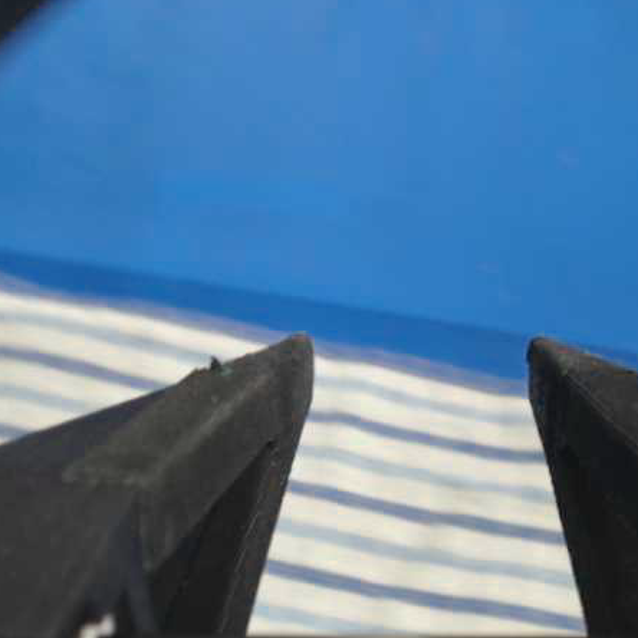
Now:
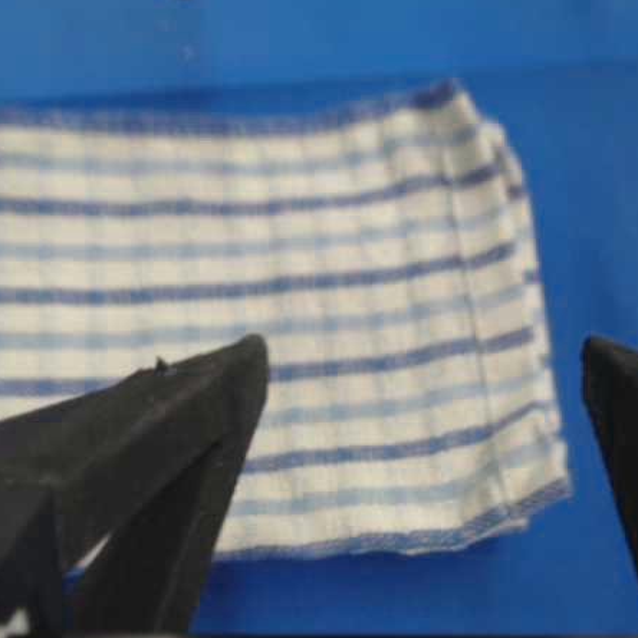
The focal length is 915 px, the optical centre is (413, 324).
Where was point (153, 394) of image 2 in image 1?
on the gripper
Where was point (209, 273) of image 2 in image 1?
[506, 510]
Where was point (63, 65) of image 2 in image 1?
[404, 288]
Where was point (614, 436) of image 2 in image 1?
on the gripper
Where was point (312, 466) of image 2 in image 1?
out of view
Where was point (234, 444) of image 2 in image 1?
on the gripper
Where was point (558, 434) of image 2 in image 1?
out of view
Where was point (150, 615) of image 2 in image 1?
on the gripper
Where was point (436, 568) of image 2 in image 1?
out of view
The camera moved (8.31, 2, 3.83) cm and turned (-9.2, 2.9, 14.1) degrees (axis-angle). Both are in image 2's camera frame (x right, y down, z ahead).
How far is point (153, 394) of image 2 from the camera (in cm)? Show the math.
Same point in image 1: it moves with the camera, so can't triangulate
Depth ≈ 12.5 cm
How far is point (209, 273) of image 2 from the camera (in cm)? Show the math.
Same point in image 1: (506, 510)
Lens distortion: small
With the camera's turn undone = (506, 510) rotated by (9.2, -2.9, -14.1) degrees = (482, 340)
Disparity in x = 482 - 209 = 273 px
Pixels from centre = 482 - 413 = 69 px
Depth = (focal length · move right - pixels from centre · move ahead) / disparity = (915 · 8.31 - 69 · 3.83) / 273 = (7603.65 - 264.27) / 273 = 7339.38 / 273 = 26.9 cm
